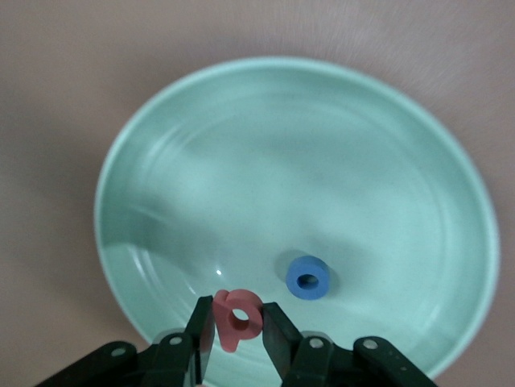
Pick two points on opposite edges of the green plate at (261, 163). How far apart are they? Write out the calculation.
Physical span: about 17.8 cm
Edges: (99, 184), (496, 233)
Apparent span = sqrt((496 - 99)^2 + (233 - 184)^2) = 400 px
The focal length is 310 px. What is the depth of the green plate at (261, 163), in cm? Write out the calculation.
Distance from the camera = focal length * physical span / apparent span = 310 * 17.8 / 400 = 13.8 cm
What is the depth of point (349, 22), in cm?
13.0
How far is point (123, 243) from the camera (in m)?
0.17
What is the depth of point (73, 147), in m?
0.18
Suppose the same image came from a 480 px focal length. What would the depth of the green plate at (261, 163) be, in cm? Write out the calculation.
Distance from the camera = focal length * physical span / apparent span = 480 * 17.8 / 400 = 21.4 cm
